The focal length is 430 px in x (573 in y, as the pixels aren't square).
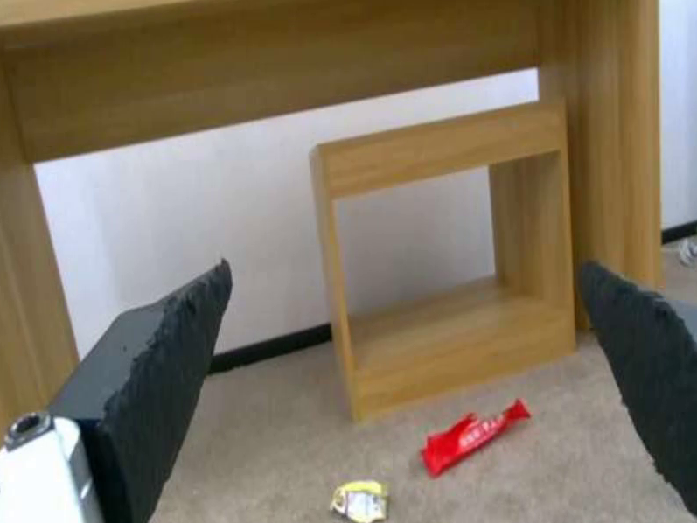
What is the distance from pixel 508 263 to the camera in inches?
50.06

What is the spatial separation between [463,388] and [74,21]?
3.047ft

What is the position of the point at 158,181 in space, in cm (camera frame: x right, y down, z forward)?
(-57.5, -18.2, 132.2)

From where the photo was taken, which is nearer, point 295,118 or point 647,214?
point 647,214

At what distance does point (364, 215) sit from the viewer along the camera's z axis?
1.416 m

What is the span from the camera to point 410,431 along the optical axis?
886 millimetres

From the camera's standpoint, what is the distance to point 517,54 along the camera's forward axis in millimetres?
1144

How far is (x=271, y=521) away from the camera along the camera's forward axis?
745mm

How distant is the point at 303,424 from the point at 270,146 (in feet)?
2.237

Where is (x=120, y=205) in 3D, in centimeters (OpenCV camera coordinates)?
(-68.6, -12.5, 131.3)

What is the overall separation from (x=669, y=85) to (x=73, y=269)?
2135mm

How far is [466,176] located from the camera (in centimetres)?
145.6

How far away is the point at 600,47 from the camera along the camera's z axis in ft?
3.057

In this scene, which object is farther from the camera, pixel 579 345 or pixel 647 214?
pixel 579 345

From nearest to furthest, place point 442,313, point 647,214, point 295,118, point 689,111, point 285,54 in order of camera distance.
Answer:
point 647,214, point 285,54, point 442,313, point 295,118, point 689,111

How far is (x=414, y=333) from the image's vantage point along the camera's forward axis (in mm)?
1096

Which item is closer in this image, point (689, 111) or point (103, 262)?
point (103, 262)

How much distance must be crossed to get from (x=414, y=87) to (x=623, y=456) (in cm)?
79.2

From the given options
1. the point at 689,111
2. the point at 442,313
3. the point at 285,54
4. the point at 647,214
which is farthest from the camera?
the point at 689,111

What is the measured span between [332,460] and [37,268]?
729 millimetres

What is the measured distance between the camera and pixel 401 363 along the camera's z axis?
97.5cm

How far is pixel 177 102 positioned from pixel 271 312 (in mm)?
572

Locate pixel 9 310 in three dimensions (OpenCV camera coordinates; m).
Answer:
(-0.660, 0.073, 0.853)
